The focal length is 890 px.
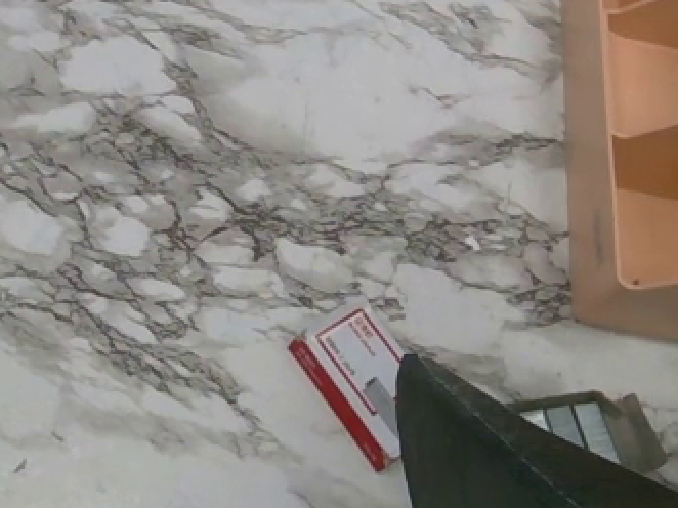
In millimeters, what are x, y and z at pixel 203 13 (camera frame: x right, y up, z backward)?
(-75, 131, -480)

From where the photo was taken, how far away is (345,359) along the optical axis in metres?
0.39

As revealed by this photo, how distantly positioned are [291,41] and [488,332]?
0.19 m

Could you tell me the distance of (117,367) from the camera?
381mm

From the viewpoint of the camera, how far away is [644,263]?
473mm

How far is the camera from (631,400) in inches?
17.21

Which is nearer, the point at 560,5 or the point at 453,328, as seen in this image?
the point at 453,328

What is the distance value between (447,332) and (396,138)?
109 mm

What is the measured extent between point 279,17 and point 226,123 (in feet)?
0.26

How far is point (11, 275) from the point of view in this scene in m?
0.39

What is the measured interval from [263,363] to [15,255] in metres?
0.12

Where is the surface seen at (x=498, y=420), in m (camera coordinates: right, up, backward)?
(0.019, -0.021, -0.114)

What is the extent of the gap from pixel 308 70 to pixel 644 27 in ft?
0.59

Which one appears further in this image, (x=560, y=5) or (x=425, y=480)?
(x=560, y=5)

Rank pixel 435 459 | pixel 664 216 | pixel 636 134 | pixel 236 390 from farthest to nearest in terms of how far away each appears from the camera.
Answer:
pixel 664 216 > pixel 636 134 > pixel 236 390 > pixel 435 459

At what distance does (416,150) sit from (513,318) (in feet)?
0.33

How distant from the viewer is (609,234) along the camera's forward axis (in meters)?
0.43

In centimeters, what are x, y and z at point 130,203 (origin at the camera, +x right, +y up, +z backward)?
(-10.1, 2.4, -41.8)

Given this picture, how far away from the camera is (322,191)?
1.471ft

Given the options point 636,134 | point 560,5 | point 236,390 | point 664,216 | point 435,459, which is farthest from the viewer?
point 560,5

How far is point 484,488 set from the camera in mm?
109

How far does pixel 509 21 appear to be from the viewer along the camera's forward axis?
531 millimetres

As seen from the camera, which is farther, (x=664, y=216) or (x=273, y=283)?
(x=664, y=216)
